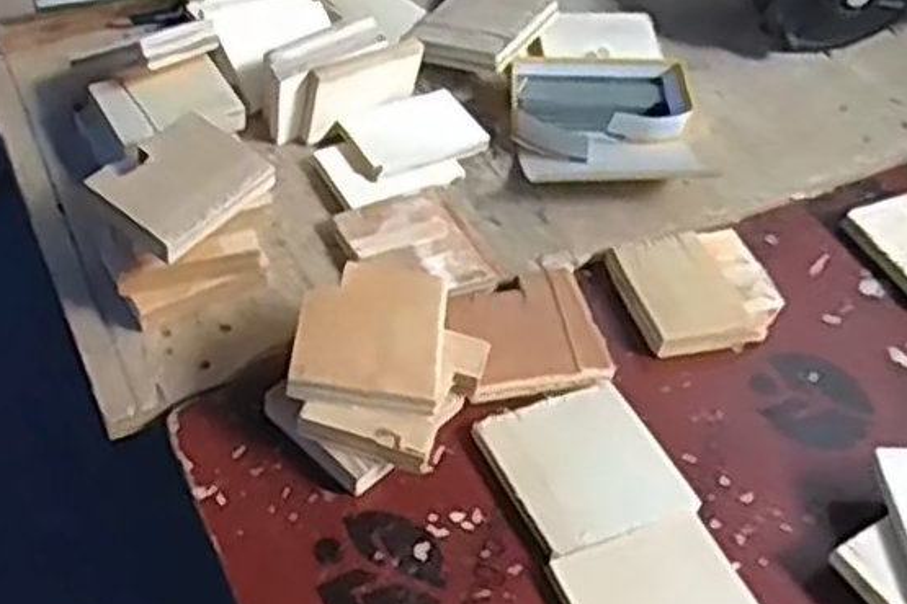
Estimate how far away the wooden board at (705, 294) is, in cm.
69.0
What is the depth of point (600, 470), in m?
0.604
